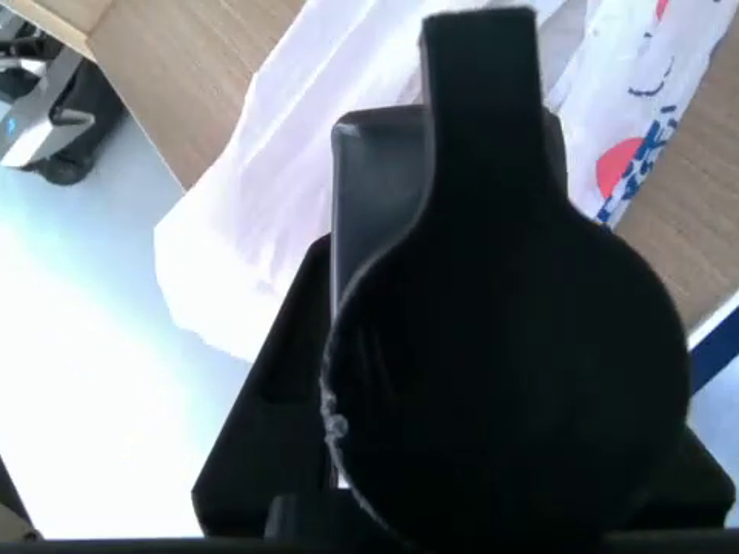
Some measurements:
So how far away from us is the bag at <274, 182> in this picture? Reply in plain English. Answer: Close to 268 millimeters.
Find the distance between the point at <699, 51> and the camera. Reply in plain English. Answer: Its depth is about 200 millimeters.
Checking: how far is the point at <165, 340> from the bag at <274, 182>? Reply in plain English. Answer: It's about 1257 millimeters.
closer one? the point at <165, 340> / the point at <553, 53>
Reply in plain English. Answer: The point at <553, 53> is in front.
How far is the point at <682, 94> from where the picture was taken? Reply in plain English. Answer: Its depth is about 209 millimeters.
